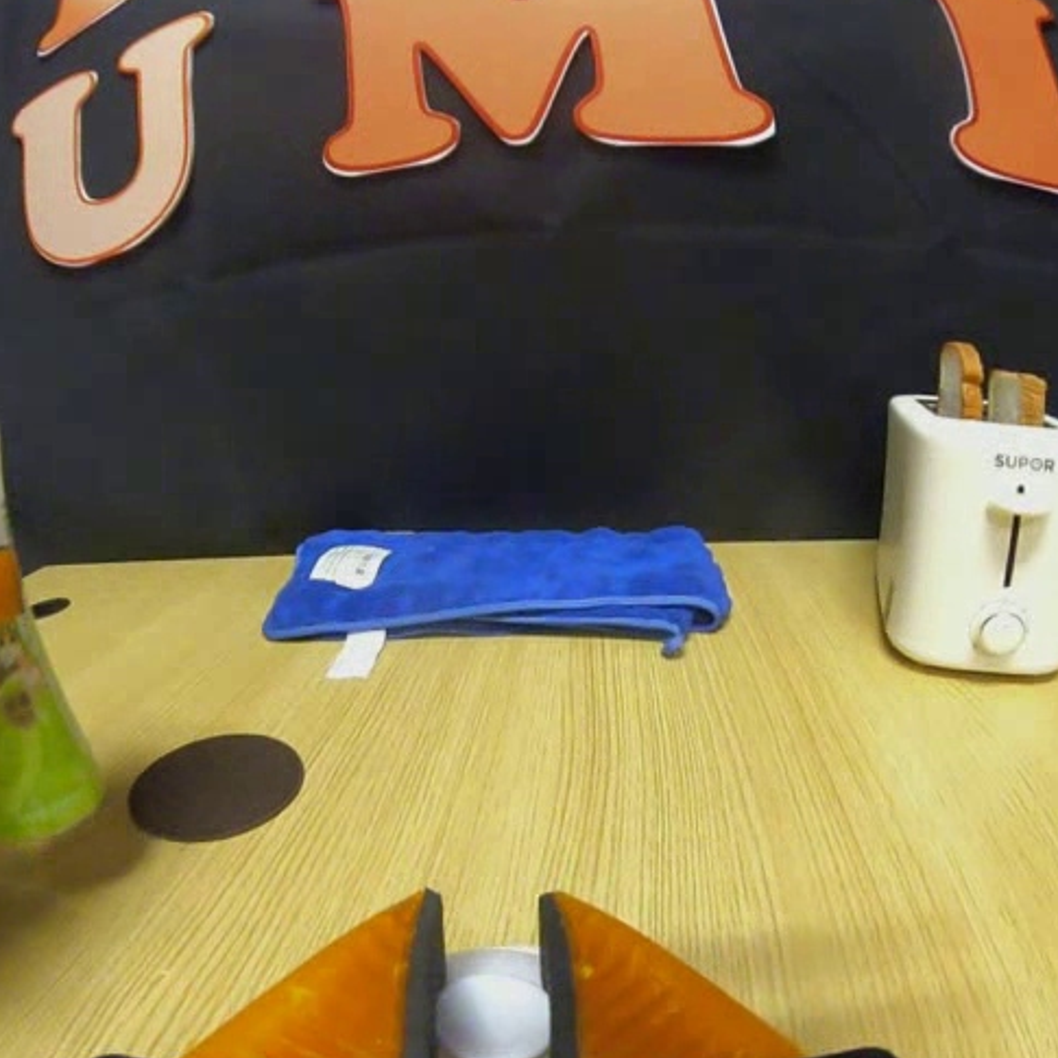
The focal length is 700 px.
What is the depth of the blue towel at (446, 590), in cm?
55.0
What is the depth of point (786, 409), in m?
0.538
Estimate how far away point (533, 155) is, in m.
0.464
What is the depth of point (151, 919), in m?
0.231
